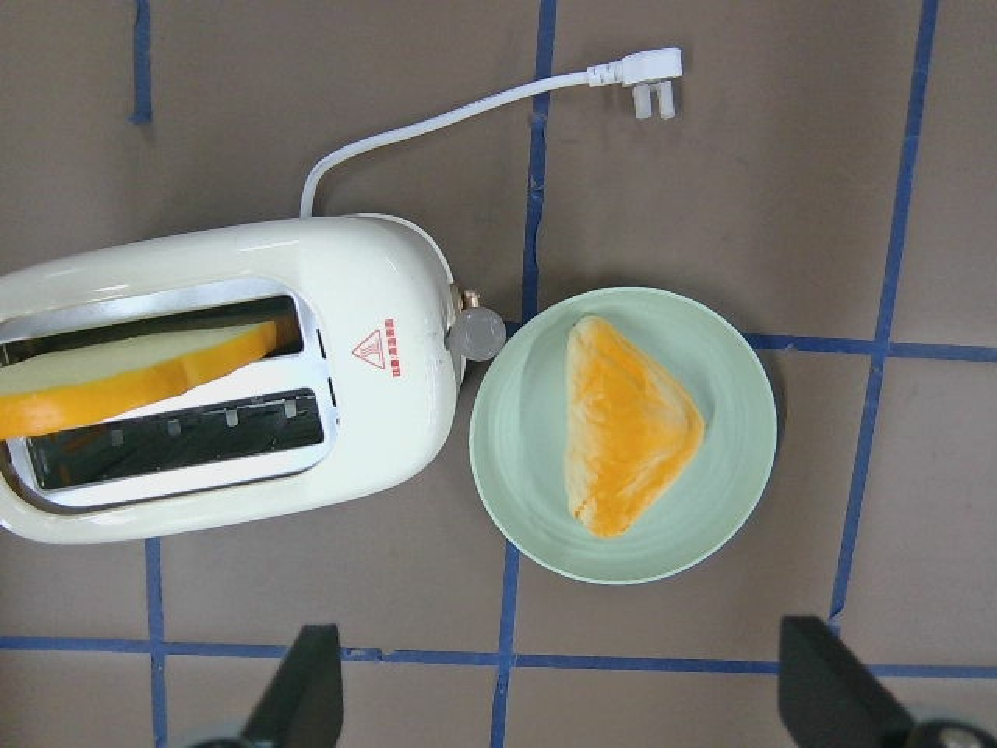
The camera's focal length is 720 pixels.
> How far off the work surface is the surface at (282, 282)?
It's 6.2 inches up.
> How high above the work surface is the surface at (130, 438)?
It's 5.0 inches up.
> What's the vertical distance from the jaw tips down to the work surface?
I'd estimate 12.7 inches.
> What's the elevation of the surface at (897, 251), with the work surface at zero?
Its height is 0.0 inches.
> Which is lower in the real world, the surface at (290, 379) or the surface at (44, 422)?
The surface at (290, 379) is lower.
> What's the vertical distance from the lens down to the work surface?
It's 18.4 inches up.
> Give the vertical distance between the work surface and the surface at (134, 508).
It's 6.3 inches up.
